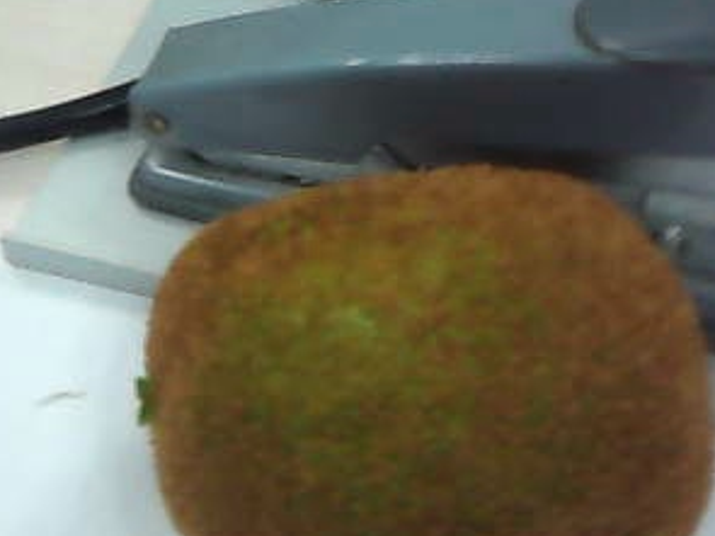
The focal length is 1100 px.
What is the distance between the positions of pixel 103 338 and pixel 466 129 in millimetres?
69

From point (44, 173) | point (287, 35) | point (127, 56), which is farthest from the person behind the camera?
point (127, 56)

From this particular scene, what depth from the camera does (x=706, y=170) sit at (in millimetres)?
167

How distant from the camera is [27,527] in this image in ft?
0.533

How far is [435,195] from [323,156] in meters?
0.050

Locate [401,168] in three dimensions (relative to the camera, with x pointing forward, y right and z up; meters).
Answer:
(0.180, 0.007, 0.016)

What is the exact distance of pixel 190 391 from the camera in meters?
0.124

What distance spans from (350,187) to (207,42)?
5.9 cm

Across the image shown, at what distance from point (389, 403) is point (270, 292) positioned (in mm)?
18

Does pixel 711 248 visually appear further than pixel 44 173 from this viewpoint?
No

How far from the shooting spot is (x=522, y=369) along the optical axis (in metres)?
0.118

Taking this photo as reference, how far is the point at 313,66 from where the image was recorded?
0.558ft

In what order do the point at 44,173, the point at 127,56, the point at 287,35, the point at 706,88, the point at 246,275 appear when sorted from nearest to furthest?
the point at 246,275, the point at 706,88, the point at 287,35, the point at 44,173, the point at 127,56

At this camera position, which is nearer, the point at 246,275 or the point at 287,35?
the point at 246,275

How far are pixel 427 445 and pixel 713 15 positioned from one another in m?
0.076

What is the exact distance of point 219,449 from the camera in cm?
12.1

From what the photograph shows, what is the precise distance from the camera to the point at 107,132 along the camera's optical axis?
0.696ft

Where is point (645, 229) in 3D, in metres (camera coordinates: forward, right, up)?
(0.182, 0.045, 0.007)

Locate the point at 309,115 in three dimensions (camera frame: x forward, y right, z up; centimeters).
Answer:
(17.5, -0.8, 2.4)

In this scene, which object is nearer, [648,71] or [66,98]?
[648,71]

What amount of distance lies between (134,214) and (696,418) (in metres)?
0.106

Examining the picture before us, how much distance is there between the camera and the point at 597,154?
16.7 cm

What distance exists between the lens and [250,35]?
18.2cm
